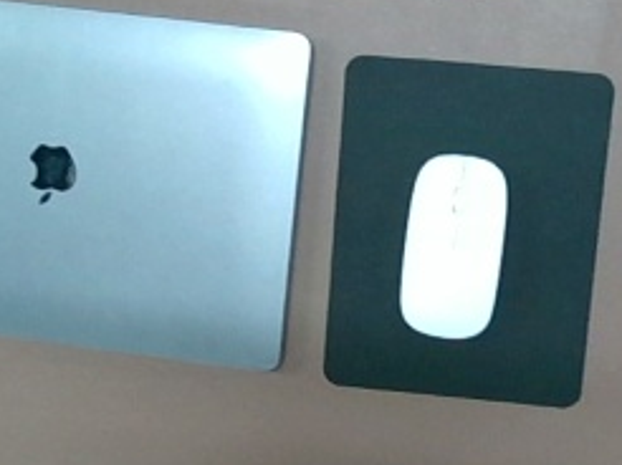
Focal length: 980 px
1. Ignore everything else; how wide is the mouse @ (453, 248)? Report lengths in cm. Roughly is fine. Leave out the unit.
6
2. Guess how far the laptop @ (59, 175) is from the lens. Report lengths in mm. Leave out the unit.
614
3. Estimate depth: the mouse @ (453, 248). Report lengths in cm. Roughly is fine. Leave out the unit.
61
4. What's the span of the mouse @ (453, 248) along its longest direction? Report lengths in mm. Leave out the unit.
113
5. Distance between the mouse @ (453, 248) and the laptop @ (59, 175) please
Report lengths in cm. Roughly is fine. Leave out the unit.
25
